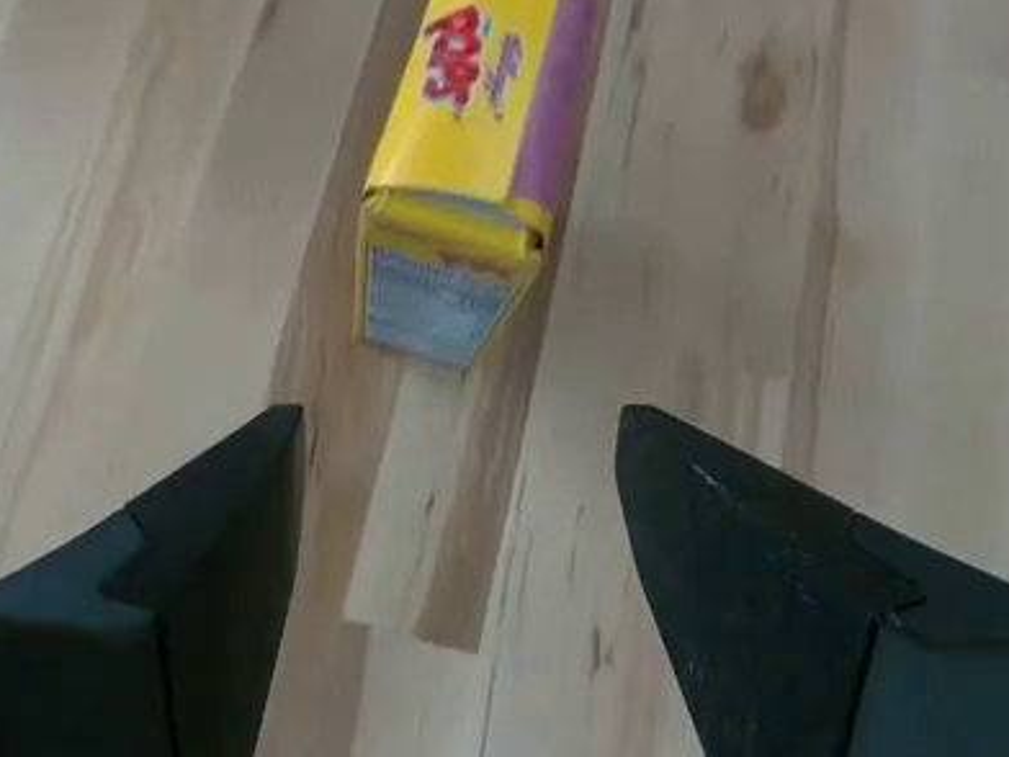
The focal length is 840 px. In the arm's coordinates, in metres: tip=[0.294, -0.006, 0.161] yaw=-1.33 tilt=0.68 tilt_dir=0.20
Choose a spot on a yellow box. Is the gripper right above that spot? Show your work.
Yellow box: at (480, 142)
Going straight down, the gripper lands at: (415, 532)
Offset right in the image ≈ 0.008 m
Offset up in the image ≈ 0.068 m
Image right, in the arm's axes = (cos(yaw), sin(yaw)) = (cos(-1.33), sin(-1.33)) = (0.238, -0.971)
Image up, in the arm's axes = (-sin(yaw), cos(yaw)) = (0.971, 0.238)
Move = offset right · image right + offset up · image up = 0.008 · (0.238, -0.971) + 0.068 · (0.971, 0.238) = (0.068, 0.008) m
Goal = tip + move = (0.294, -0.006) + (0.068, 0.008) = (0.362, 0.002) m
Length of the move = √(0.068² + 0.008²) = 0.068 m
Lined up (within 0.02 m)? 0.068 ≥ 0.02, so no
